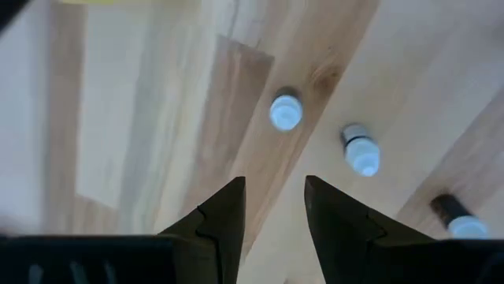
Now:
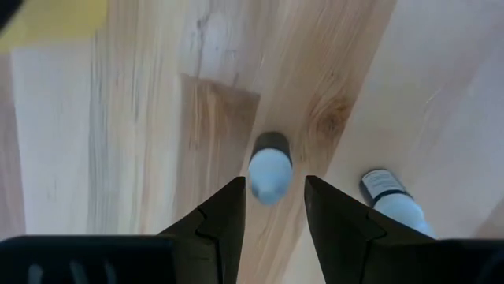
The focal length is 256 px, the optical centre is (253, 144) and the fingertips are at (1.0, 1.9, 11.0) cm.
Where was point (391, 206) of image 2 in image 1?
[358, 145]
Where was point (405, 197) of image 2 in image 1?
[369, 141]
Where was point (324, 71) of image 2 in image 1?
[324, 44]
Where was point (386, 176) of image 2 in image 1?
[360, 129]
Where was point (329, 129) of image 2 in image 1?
[323, 90]
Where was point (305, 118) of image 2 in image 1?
[306, 78]
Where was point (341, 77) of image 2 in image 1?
[335, 51]
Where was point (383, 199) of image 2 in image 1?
[354, 141]
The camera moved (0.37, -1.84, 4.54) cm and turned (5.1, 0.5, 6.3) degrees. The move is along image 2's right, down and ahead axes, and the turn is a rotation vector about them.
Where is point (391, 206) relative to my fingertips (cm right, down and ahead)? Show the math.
Same point in image 1: (358, 145)
Lens distortion: small
Corrected for the turn = (358, 145) rotated by (-5.1, -0.5, -6.3) degrees = (356, 156)
Parallax in y = 156 - 206 = -50 px
Pixels from centre = 156 - 144 = 12 px
Depth = (focal length * move down - pixels from centre * move ahead) / parallax = (256 * (-1.84) - 12 * 4.54) / (-50) = (-471.04 - 54.48) / (-50) = -525.52 / (-50) = 10.5 cm
Right of the camera = (x - centre x) * depth / focal length = (391 - 253) * 10.5 / 256 = 5.7 cm
Down from the camera = (y - centre y) * depth / focal length = (206 - 144) * 10.5 / 256 = 2.5 cm
From the fingertips = (right, down, depth) - fingertips = (5.7, 2.5, 10.5) - (1.0, 1.9, 11.0) = (4.7, 0.6, -0.5) cm
If I closed now, would that point be between the fingertips? maybe
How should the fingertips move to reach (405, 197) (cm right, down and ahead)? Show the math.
Same point in image 1: (369, 141)
Lens distortion: small
Corrected for the turn = (369, 141) rotated by (-5.1, -0.5, -6.3) degrees = (367, 151)
Parallax in y = 151 - 197 = -46 px
Pixels from centre = 151 - 144 = 7 px
Depth = (focal length * move down - pixels from centre * move ahead) / parallax = (256 * (-1.84) - 7 * 4.54) / (-46) = (-471.04 - 31.78) / (-46) = -502.82 / (-46) = 10.9 cm
Right of the camera = (x - centre x) * depth / focal length = (405 - 253) * 10.9 / 256 = 6.5 cm
Down from the camera = (y - centre y) * depth / focal length = (197 - 144) * 10.9 / 256 = 2.3 cm
From the fingertips = (right, down, depth) - fingertips = (6.5, 2.3, 10.9) - (1.0, 1.9, 11.0) = (5.5, 0.4, -0.1) cm
If I closed now, would that point be between the fingertips? no
